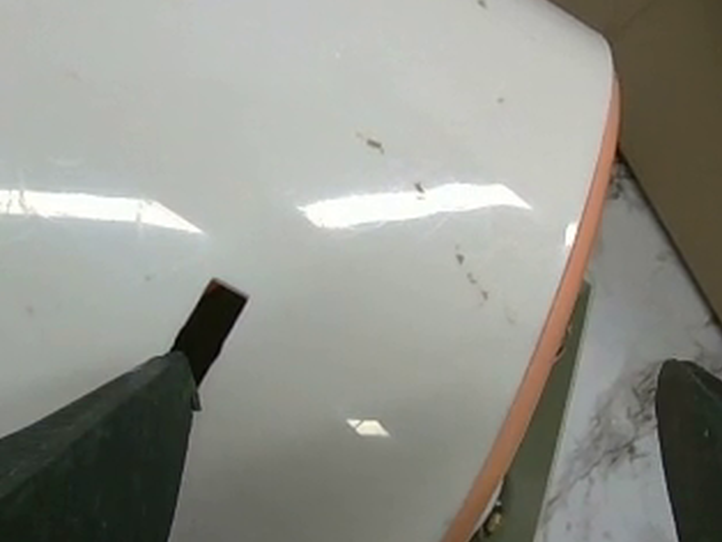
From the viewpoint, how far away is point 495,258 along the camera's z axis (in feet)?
0.569

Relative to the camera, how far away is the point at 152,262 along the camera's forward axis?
155 mm

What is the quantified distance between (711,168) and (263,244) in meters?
0.400

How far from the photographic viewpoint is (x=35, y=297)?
0.489ft

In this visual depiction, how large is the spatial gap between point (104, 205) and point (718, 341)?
18.53 inches

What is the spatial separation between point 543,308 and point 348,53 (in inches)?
2.49

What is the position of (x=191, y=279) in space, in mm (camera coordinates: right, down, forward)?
(-28, 1, 156)

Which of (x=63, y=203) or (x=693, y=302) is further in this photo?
(x=693, y=302)

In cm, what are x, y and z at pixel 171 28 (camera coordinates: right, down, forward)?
(-3.4, -4.4, 16.7)

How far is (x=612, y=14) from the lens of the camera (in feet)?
1.671

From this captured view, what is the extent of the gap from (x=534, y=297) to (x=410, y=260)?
0.026 m

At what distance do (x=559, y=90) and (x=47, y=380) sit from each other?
0.120 m

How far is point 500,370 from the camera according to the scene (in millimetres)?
170

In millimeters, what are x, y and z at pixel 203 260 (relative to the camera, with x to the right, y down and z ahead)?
(-26, -2, 157)

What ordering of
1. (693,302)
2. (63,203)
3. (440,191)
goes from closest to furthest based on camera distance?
(63,203) → (440,191) → (693,302)

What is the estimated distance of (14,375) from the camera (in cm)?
14.8

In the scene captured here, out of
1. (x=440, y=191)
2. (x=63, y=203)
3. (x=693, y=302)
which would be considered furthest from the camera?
(x=693, y=302)

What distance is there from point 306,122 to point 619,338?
1.250 feet

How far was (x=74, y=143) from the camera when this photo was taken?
155 mm

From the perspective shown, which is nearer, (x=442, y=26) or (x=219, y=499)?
(x=219, y=499)

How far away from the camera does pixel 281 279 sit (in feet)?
0.528

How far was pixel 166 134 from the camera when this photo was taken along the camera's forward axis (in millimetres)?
160

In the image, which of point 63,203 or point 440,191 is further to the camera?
point 440,191
